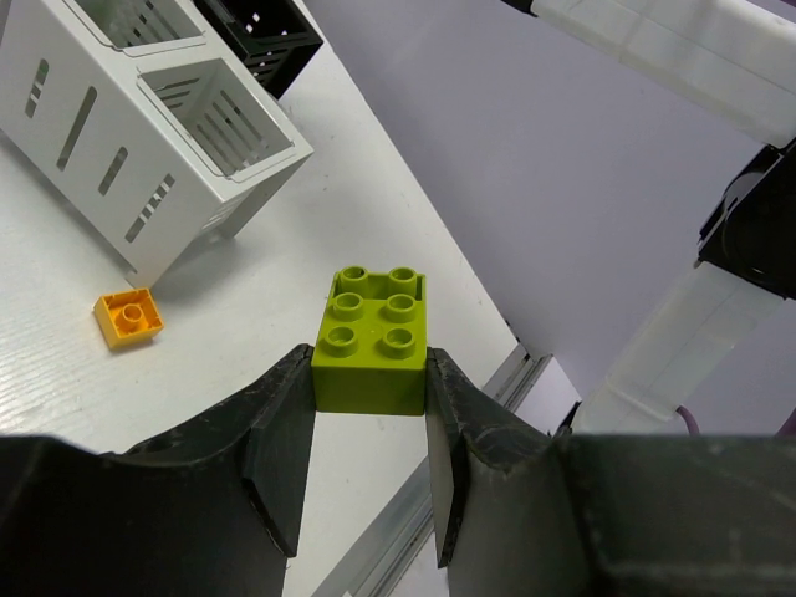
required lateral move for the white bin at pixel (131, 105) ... left
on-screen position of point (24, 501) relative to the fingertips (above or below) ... below
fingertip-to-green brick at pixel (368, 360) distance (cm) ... 1.7
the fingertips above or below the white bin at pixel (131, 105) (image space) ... below
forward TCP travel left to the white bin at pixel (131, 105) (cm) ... 17.2
